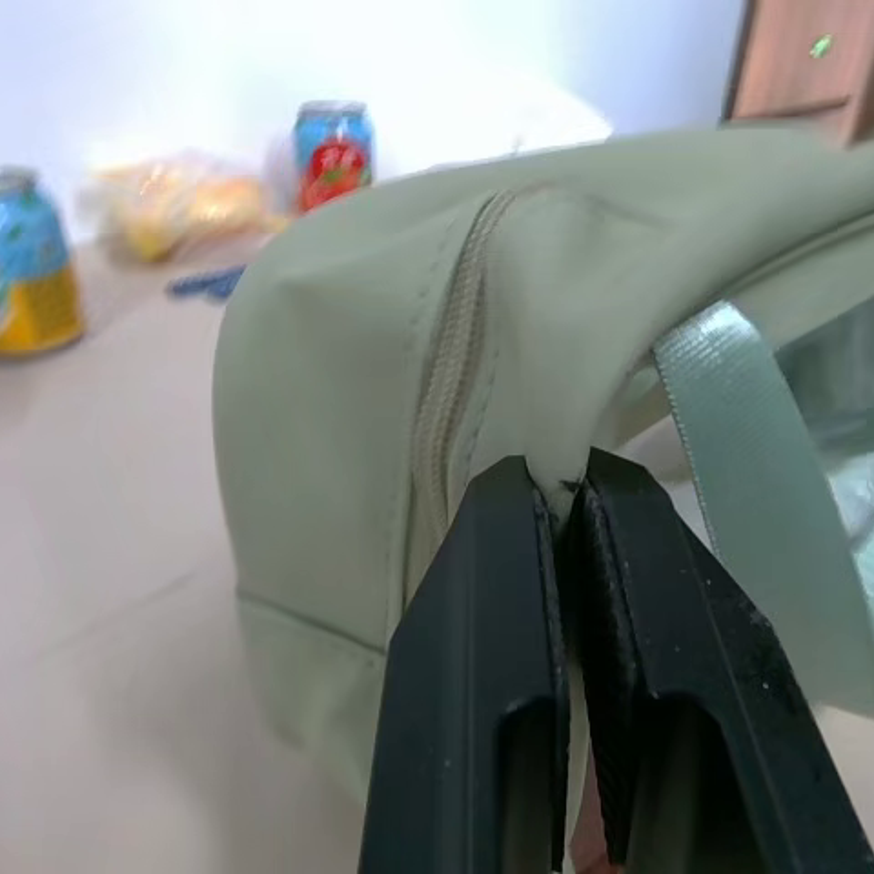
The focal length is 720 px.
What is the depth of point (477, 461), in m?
0.10
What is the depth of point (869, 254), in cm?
12.0
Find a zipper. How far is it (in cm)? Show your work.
Position in the image: (454, 365)
Edge pixels: (420, 519), (495, 195)
Span in the image = sqrt((495 - 420)^2 + (519 - 195)^2) = 333 px
Real span: about 5.3 cm
Depth = focal length * real span / span in the image = 720 * 5.3 / 333 = 11.5 cm
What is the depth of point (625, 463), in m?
0.09
